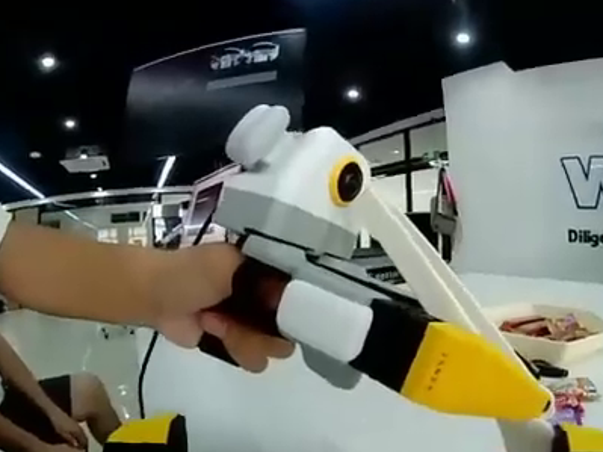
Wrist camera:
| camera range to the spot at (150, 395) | 28.3 cm |
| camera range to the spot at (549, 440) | 6.3 cm |
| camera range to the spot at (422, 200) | 361.0 cm |
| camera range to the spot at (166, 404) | 26.5 cm |
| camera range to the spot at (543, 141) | 203.3 cm |
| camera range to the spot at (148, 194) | 559.3 cm |
